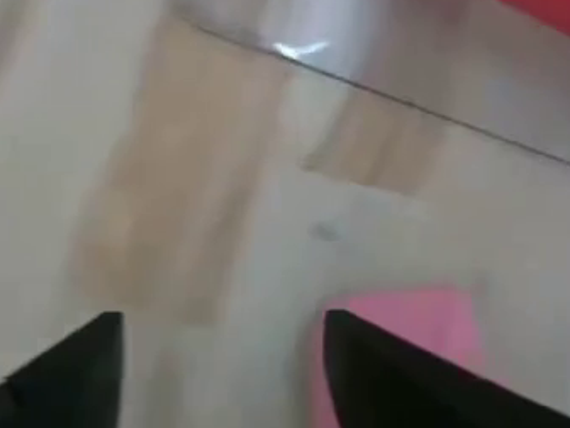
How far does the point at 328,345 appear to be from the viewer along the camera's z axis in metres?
0.107

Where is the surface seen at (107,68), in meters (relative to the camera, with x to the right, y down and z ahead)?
(-0.055, -0.045, 0.167)

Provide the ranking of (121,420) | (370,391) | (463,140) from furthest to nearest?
(463,140), (121,420), (370,391)

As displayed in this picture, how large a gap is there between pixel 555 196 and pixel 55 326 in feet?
0.443

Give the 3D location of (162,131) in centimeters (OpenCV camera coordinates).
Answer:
(-3.6, -2.4, 16.0)

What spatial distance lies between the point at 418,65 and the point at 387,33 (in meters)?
0.014

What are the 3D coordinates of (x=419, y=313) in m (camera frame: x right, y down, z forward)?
(0.032, 0.024, 0.140)

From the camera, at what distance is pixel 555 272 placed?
149mm

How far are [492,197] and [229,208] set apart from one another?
6.9 centimetres

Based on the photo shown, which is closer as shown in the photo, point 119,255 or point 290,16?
point 119,255

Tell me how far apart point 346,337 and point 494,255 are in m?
0.067

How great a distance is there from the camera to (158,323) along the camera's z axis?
5.49 inches

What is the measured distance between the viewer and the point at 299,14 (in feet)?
0.577

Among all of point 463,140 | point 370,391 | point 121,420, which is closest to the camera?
point 370,391

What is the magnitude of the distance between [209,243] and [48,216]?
47 millimetres

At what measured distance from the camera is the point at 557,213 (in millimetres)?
155

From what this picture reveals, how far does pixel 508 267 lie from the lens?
0.148m

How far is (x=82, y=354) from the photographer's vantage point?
0.079 meters

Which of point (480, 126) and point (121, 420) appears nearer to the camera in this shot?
point (121, 420)

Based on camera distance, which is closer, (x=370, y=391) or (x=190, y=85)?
(x=370, y=391)

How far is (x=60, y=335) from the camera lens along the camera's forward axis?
0.137 meters

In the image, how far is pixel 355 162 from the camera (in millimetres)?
158
